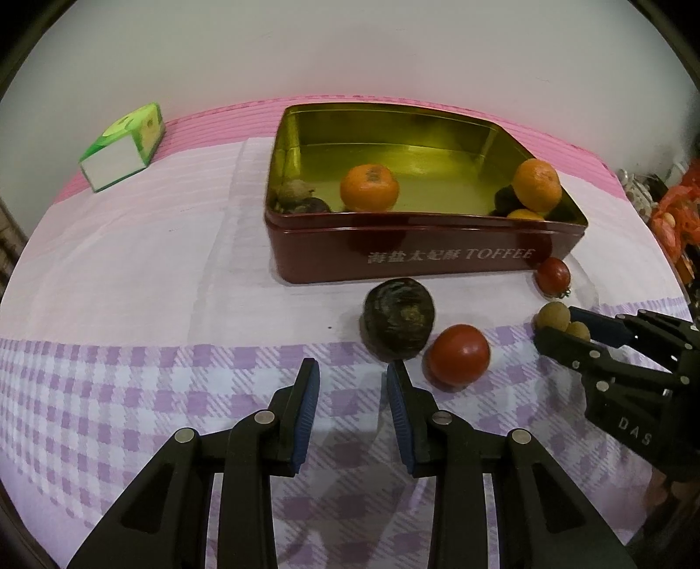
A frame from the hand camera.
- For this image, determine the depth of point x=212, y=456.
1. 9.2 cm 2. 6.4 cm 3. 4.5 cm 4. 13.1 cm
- 2
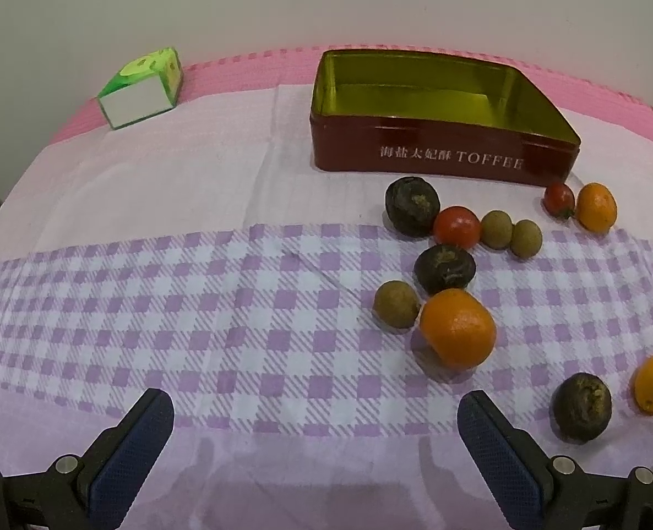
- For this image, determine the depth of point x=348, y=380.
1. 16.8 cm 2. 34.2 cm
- 1
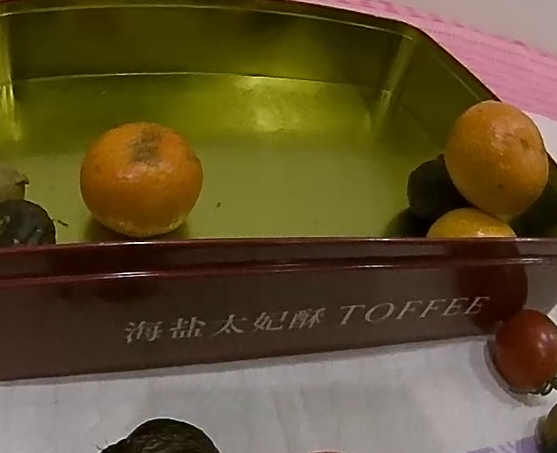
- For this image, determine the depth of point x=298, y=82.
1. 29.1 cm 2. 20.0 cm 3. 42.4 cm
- 1
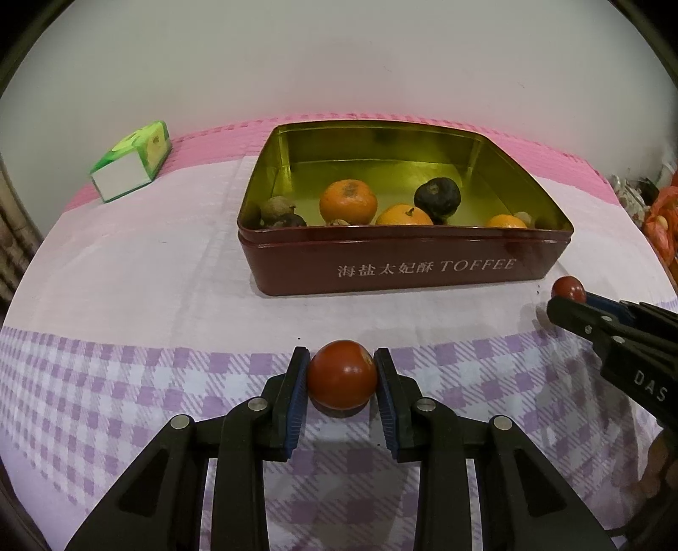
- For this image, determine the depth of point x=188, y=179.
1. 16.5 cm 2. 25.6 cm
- 2
